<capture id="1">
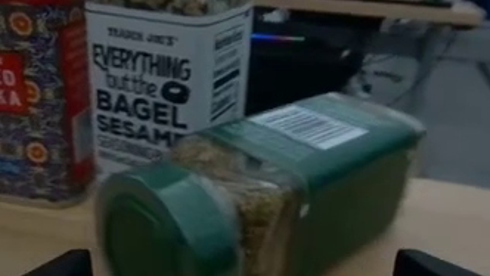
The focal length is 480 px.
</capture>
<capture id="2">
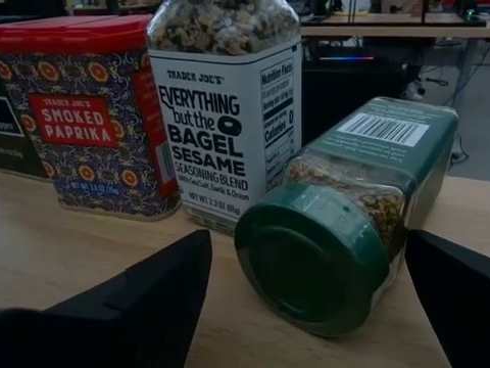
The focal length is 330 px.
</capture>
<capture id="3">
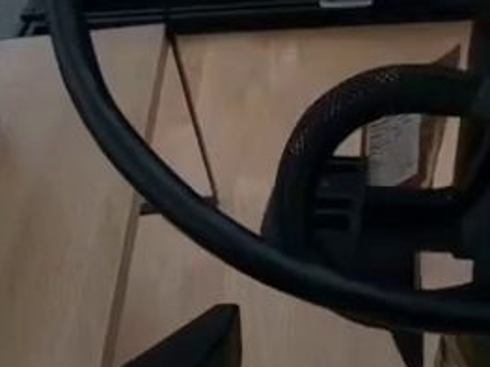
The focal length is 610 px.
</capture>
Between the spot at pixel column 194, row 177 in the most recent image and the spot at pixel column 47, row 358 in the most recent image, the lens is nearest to the spot at pixel column 47, row 358 in the most recent image.
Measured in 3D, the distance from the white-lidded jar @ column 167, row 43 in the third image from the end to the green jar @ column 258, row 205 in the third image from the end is 0.054 m.
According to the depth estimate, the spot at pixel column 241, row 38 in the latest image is 0.600 m from the camera.
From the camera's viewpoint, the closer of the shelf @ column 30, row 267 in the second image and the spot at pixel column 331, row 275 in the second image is the spot at pixel column 331, row 275 in the second image.
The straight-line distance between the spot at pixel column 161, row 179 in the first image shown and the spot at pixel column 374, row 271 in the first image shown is 0.083 m.
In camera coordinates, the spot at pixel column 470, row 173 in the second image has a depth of 1.798 m.
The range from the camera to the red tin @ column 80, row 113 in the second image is 0.139 m.
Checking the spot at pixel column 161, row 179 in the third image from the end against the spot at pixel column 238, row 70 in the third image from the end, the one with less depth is the spot at pixel column 161, row 179 in the third image from the end.
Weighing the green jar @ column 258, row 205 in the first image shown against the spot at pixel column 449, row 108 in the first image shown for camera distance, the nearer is the green jar @ column 258, row 205 in the first image shown.
